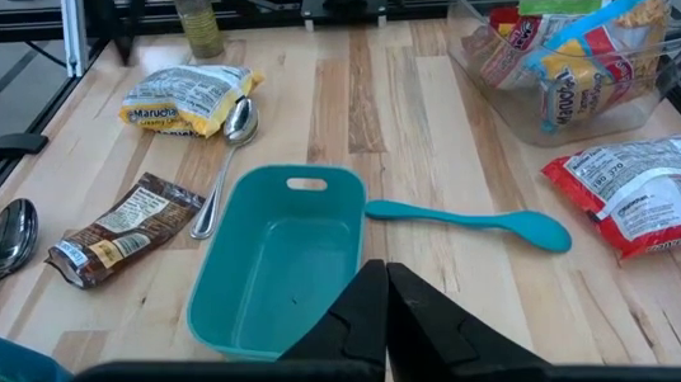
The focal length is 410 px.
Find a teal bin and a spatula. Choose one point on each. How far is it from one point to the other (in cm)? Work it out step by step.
Teal bin: at (280, 264), depth ≈ 34.2 cm
Spatula: at (469, 220), depth ≈ 35.7 cm
Gap across the image ≈ 16.5 cm
Depth gap = 35.7 - 34.2 = 1.5 cm
Total distance = sqrt(gap across the image^2 + depth gap^2) = sqrt(16.5^2 + 1.5^2) = 16.6 cm
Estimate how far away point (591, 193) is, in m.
0.349
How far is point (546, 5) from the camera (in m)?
0.363
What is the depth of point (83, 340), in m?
0.311
